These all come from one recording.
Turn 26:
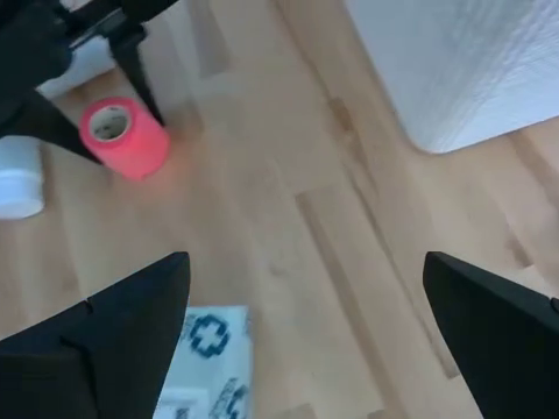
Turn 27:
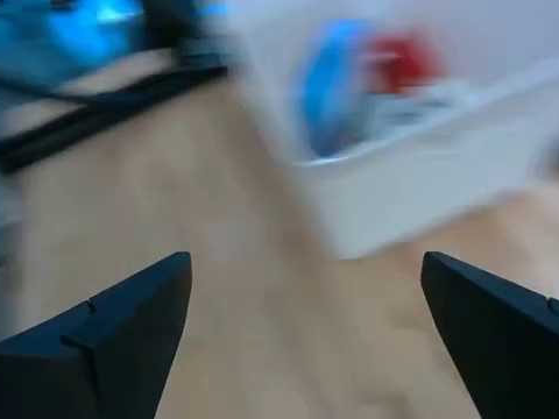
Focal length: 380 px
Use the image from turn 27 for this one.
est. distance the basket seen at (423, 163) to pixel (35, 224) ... 55 centimetres
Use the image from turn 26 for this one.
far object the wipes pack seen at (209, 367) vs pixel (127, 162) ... pixel (127, 162)
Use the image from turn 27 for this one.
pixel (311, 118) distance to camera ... 43 centimetres
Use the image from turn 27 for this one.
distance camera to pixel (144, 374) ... 8 centimetres
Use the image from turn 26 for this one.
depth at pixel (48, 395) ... 5 centimetres
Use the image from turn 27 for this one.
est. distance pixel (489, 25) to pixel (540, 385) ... 47 centimetres
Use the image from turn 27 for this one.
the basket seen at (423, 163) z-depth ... 31 centimetres
